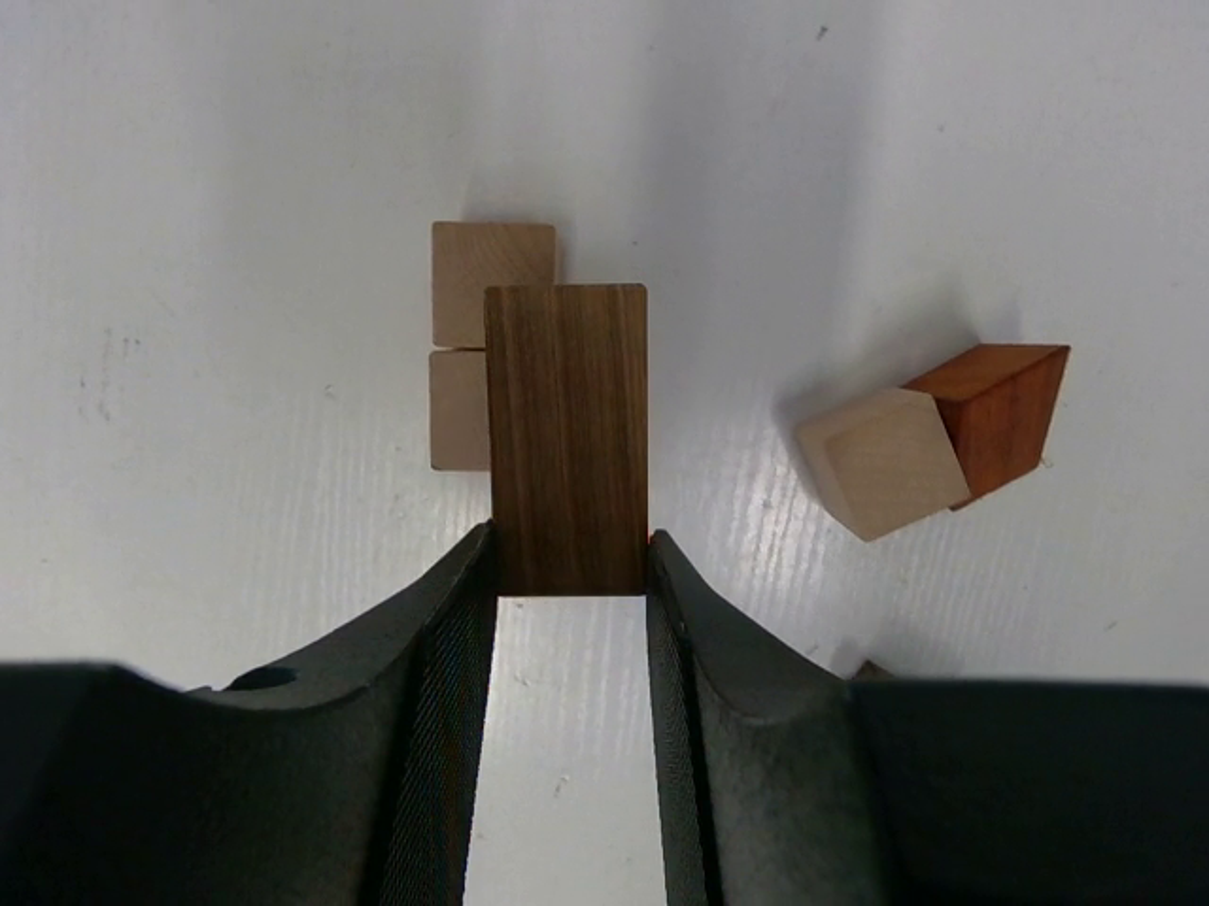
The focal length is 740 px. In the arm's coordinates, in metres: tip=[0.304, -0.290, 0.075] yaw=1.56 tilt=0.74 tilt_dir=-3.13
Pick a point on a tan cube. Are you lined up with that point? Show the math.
Tan cube: pixel (459, 444)
Spot straight below the gripper: (572, 545)
Offset right in the picture ~ -0.030 m
Offset up in the picture ~ 0.016 m
Picture right, in the arm's axes = (cos(yaw), sin(yaw)) = (cos(1.56), sin(1.56)) = (0.011, 1.000)
Picture up, in the arm's axes = (-sin(yaw), cos(yaw)) = (-1.000, 0.011)
Move = offset right * picture right + offset up * picture up = -0.030 * (0.011, 1.000) + 0.016 * (-1.000, 0.011) = (-0.016, -0.030) m
Goal = tip + move = (0.304, -0.290) + (-0.016, -0.030) = (0.288, -0.320) m
Length of the move = sqrt((-0.016)**2 + (-0.030)**2) = 0.034 m
Lined up (within 0.02 m)? 0.034 >= 0.02, so no
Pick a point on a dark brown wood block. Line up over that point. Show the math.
Dark brown wood block: pixel (563, 344)
Spot straight below the gripper: (572, 545)
Offset right in the picture ~ -0.001 m
Offset up in the picture ~ 0.040 m
Picture right, in the arm's axes = (cos(yaw), sin(yaw)) = (cos(1.56), sin(1.56)) = (0.011, 1.000)
Picture up, in the arm's axes = (-sin(yaw), cos(yaw)) = (-1.000, 0.011)
Move = offset right * picture right + offset up * picture up = -0.001 * (0.011, 1.000) + 0.040 * (-1.000, 0.011) = (-0.040, -0.001) m
Goal = tip + move = (0.304, -0.290) + (-0.040, -0.001) = (0.264, -0.291) m
Length of the move = sqrt((-0.040)**2 + (-0.001)**2) = 0.040 m
Lined up already (within 0.02 m)? 0.040 >= 0.02, so no
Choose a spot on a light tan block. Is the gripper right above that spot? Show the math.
Light tan block: pixel (879, 453)
Spot straight below the gripper: (572, 545)
Offset right in the picture ~ 0.075 m
Offset up in the picture ~ 0.015 m
Picture right, in the arm's axes = (cos(yaw), sin(yaw)) = (cos(1.56), sin(1.56)) = (0.011, 1.000)
Picture up, in the arm's axes = (-sin(yaw), cos(yaw)) = (-1.000, 0.011)
Move = offset right * picture right + offset up * picture up = 0.075 * (0.011, 1.000) + 0.015 * (-1.000, 0.011) = (-0.014, 0.075) m
Goal = tip + move = (0.304, -0.290) + (-0.014, 0.075) = (0.290, -0.215) m
Length of the move = sqrt((-0.014)**2 + 0.075**2) = 0.076 m
Lined up (within 0.02 m)? 0.076 >= 0.02, so no
